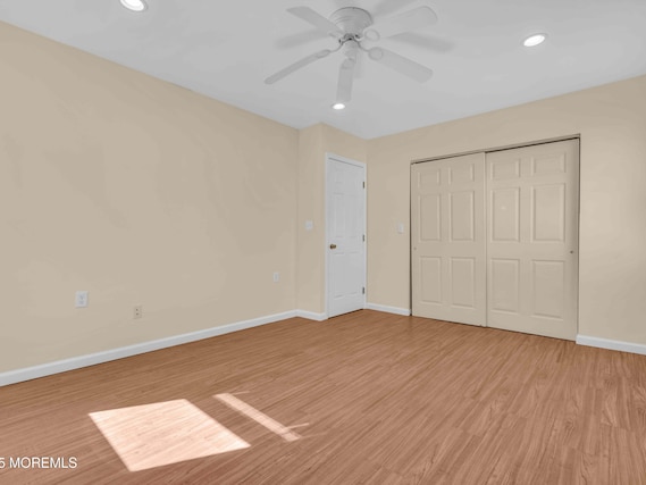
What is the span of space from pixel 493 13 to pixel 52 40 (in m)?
3.23

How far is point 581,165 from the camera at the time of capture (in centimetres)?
325

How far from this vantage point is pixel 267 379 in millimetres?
2460

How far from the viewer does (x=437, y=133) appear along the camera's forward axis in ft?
13.9

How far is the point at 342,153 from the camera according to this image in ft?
15.0

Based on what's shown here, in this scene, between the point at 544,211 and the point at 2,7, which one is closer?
the point at 2,7

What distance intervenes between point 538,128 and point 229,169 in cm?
339

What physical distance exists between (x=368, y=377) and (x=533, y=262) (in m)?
2.40

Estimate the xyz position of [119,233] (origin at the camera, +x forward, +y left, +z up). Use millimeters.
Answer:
(2911, 1778, 79)

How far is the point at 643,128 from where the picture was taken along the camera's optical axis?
2951 mm

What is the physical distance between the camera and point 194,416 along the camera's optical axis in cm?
195

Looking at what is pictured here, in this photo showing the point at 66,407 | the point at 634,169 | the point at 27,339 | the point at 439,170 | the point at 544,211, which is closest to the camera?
the point at 66,407

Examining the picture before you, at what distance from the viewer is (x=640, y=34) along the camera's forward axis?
93.8 inches

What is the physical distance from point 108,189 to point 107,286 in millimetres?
833

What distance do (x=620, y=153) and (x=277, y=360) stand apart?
145 inches

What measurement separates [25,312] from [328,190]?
319 centimetres

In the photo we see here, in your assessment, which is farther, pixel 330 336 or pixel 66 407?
pixel 330 336

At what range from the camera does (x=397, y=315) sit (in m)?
4.57

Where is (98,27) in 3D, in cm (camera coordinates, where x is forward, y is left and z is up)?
(241, 162, 155)

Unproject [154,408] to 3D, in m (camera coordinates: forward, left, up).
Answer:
(2.05, 1.03, -1.02)

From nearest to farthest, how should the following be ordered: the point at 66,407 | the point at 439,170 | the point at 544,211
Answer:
the point at 66,407 → the point at 544,211 → the point at 439,170

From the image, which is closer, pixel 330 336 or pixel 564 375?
pixel 564 375

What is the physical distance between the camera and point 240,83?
3.20 m
